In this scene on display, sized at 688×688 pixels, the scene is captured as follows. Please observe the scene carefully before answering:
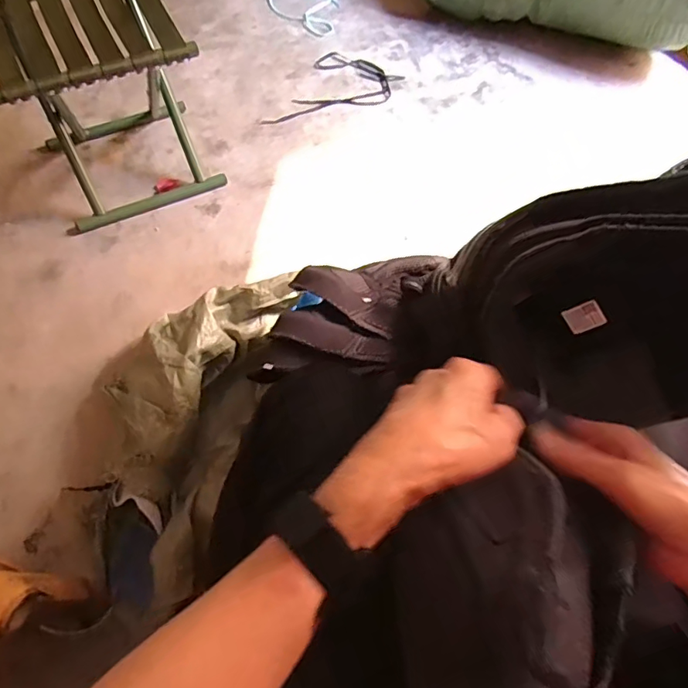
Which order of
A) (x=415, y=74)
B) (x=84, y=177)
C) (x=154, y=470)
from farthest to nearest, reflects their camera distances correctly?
1. (x=415, y=74)
2. (x=84, y=177)
3. (x=154, y=470)

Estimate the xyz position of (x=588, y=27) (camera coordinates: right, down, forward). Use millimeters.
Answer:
(598, -774, 1219)

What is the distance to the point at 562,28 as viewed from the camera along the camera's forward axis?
1241 millimetres

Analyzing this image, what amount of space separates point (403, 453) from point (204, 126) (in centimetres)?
109.2

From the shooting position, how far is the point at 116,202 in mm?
1019

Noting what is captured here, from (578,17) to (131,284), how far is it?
1.21 metres

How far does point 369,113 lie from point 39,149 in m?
0.72

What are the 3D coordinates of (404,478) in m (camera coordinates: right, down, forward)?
(0.029, 0.063, 0.235)

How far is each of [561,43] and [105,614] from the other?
156.2 centimetres

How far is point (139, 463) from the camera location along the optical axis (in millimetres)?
671

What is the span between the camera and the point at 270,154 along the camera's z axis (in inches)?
43.53

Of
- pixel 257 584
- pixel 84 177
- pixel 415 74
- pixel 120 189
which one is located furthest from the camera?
pixel 415 74

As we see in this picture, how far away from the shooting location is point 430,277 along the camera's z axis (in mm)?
523

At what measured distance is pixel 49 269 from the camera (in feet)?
3.03

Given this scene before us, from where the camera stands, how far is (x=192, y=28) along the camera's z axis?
50.59 inches

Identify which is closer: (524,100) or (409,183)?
(409,183)

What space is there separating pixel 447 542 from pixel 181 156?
3.364 feet

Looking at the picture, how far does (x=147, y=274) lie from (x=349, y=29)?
2.898 feet

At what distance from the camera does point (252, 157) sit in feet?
3.58

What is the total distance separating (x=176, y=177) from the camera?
1.05 meters

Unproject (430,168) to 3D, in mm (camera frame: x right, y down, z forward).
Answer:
(195, -398, 1128)

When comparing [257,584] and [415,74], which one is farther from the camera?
[415,74]

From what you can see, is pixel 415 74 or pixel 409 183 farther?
pixel 415 74
